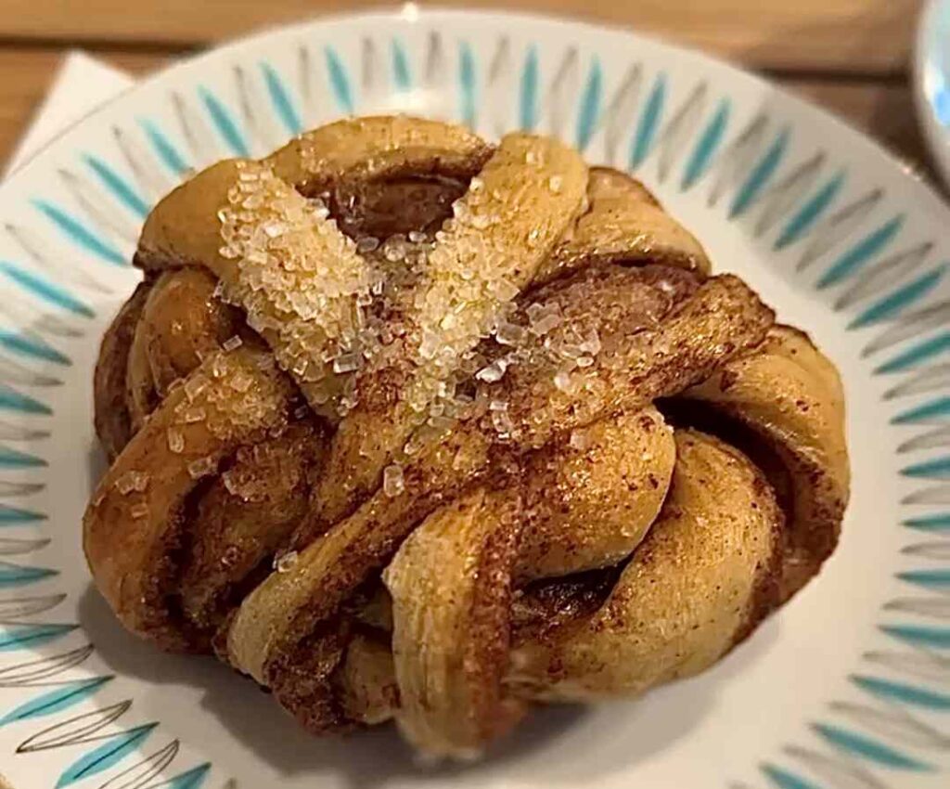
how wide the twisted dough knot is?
10.5 cm
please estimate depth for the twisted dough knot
30.8 cm
